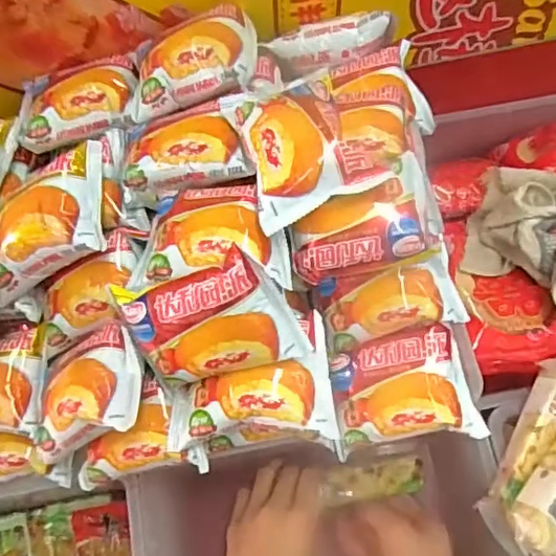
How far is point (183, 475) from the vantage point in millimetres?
544

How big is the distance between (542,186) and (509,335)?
0.464ft

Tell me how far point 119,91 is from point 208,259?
6.00 inches

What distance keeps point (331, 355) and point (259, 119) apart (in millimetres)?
162

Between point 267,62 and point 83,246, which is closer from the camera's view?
point 83,246

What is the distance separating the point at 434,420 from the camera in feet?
1.241

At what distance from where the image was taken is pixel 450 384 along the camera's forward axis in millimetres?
383

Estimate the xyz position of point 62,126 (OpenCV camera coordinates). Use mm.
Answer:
(-154, -108, 412)

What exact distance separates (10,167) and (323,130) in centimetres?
23.7

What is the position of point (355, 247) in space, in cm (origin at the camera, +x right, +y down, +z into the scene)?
(4.7, -1.9, 35.3)

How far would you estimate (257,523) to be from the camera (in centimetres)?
48.6

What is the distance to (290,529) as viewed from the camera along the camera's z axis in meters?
0.481

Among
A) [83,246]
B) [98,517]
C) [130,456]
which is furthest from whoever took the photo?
[98,517]

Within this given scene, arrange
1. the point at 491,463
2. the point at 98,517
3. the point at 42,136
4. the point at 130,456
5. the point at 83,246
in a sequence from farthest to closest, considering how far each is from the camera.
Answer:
the point at 98,517 → the point at 491,463 → the point at 42,136 → the point at 130,456 → the point at 83,246

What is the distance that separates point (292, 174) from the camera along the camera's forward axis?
335 mm

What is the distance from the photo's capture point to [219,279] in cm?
31.9

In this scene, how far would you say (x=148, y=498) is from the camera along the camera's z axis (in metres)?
0.489

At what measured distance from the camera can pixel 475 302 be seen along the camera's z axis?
51.7 centimetres

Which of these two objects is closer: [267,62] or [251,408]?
[251,408]

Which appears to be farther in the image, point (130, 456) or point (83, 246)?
point (130, 456)

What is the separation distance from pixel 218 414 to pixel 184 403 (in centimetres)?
2.9

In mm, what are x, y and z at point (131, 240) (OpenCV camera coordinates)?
(-94, -24, 372)

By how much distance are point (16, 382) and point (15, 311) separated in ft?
0.152
